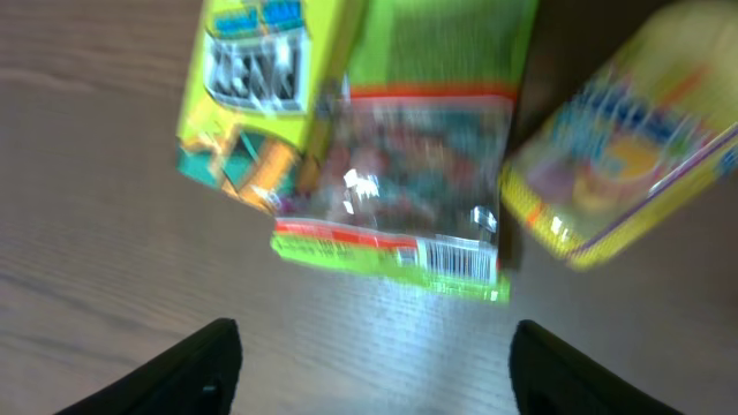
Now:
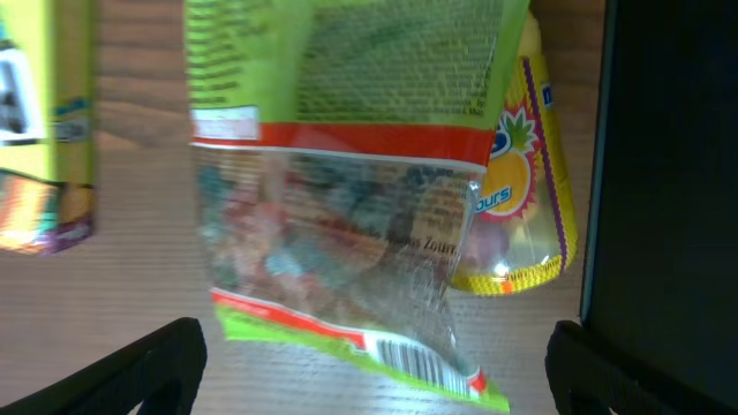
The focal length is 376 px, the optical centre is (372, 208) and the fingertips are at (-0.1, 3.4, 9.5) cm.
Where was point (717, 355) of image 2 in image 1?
out of view
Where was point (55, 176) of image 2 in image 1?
[303, 146]
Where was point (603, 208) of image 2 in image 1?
out of view
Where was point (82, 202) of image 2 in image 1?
[311, 172]
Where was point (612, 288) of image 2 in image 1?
out of view
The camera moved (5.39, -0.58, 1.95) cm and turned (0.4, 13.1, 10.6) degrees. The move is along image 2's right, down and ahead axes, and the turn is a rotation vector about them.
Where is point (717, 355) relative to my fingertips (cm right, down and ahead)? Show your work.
In image 1: out of view, so can't triangulate
Depth: about 12.1 cm
Right of the camera = (x - centre x) * depth / focal length = (717 - 372) * 12.1 / 376 = 11.1 cm
Down from the camera = (y - centre y) * depth / focal length = (355 - 208) * 12.1 / 376 = 4.7 cm
From the fingertips = (right, down, depth) - fingertips = (11.1, 4.7, 12.1) - (-0.1, 3.4, 9.5) = (11.2, 1.3, 2.6) cm
Between the fingers? no
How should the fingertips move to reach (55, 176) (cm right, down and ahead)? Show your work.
In image 1: (303, 146)
Lens distortion: small
With the camera's turn undone = (303, 146) rotated by (-0.4, -13.1, -10.6) degrees = (198, 167)
Parallax in x = 198 - 55 = 143 px
Pixels from centre = 198 - 372 = -174 px
Depth = (focal length * move right - pixels from centre * move ahead) / parallax = (376 * 5.39 - (-174) * 1.95) / 143 = (2026.64 - (-339.3)) / 143 = 2365.94 / 143 = 16.5 cm
Right of the camera: about -14.1 cm
Down from the camera: about -1.4 cm
From the fingertips = (right, down, depth) - fingertips = (-14.1, -1.4, 16.5) - (-0.1, 3.4, 9.5) = (-14.0, -4.8, 7.0) cm
Between the fingers? no
